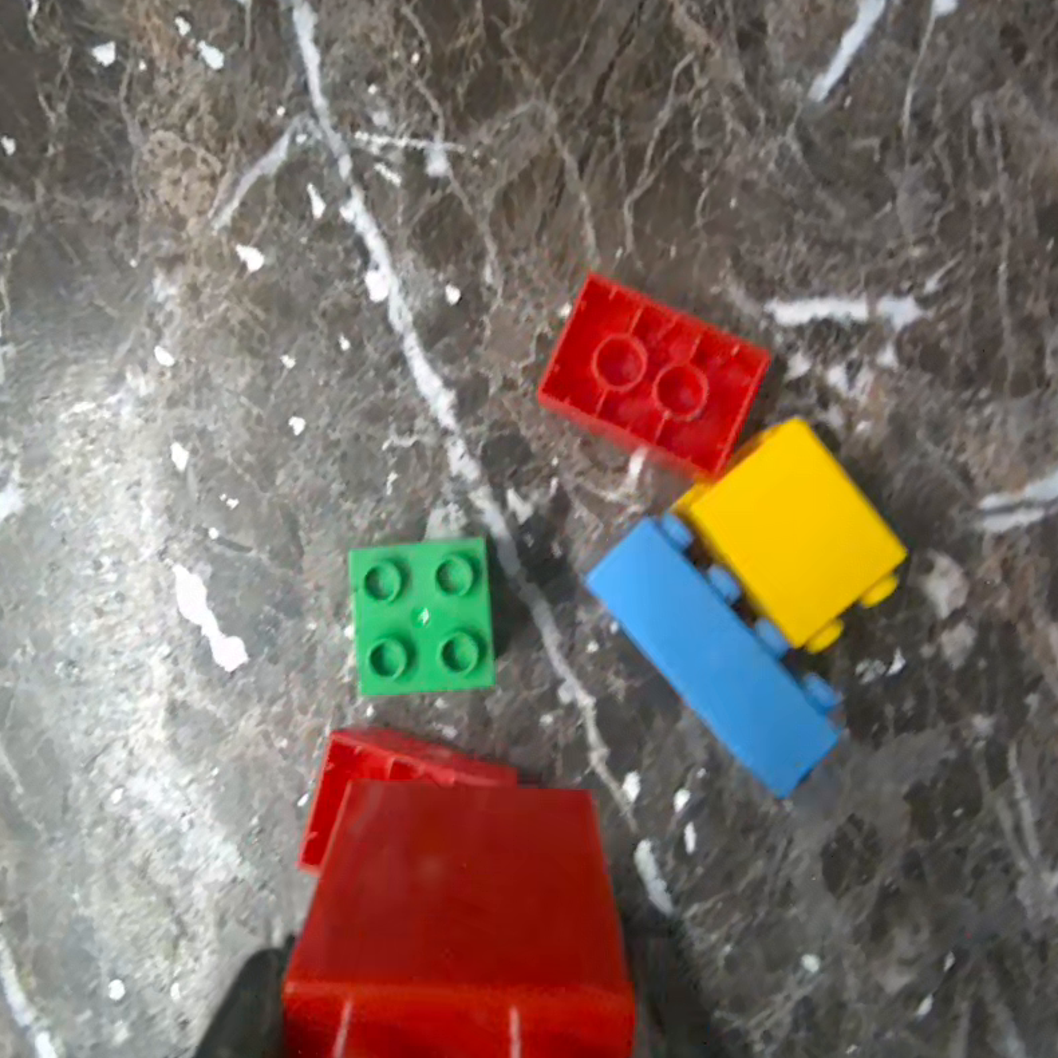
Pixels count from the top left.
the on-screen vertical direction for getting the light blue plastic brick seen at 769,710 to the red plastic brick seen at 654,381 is up
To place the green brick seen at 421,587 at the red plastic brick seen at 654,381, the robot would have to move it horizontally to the right in the image.
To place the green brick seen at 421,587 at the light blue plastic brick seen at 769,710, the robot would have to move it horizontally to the right in the image.
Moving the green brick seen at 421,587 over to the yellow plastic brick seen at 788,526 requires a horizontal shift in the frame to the right.
